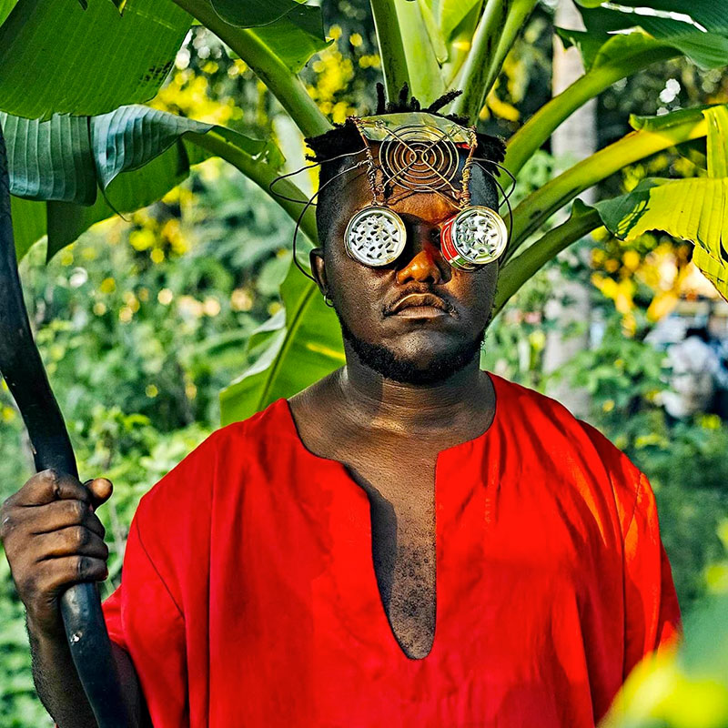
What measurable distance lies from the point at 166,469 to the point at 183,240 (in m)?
4.62

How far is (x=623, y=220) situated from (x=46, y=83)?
4.14 ft

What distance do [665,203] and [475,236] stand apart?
0.49 m

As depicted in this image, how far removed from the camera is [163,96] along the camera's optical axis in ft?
26.6

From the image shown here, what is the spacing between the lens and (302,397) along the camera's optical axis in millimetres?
2236

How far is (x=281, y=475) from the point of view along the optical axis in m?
2.05

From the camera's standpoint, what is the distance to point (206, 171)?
8273 millimetres

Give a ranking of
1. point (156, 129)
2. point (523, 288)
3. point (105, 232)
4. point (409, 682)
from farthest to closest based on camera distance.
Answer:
point (105, 232), point (523, 288), point (156, 129), point (409, 682)

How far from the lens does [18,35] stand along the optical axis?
2.07 metres

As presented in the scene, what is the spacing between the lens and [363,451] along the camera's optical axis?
211cm

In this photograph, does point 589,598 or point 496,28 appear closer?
point 589,598

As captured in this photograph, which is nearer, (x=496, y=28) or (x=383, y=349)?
(x=383, y=349)

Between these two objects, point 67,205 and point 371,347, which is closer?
point 371,347

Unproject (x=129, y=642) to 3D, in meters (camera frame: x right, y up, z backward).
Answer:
(-0.43, -0.51, -1.87)

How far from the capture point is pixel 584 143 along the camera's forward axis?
4910 millimetres

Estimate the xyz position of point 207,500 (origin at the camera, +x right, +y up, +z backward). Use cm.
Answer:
(-31, -27, -201)

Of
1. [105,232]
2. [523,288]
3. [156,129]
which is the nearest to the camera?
[156,129]

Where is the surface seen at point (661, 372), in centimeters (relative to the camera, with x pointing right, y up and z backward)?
(134, -4, -461)

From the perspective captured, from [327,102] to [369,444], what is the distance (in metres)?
5.02

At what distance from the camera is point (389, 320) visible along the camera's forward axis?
1.99 meters

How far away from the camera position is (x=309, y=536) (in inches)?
77.5

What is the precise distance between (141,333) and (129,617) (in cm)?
377

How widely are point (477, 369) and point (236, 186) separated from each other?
5.58 m
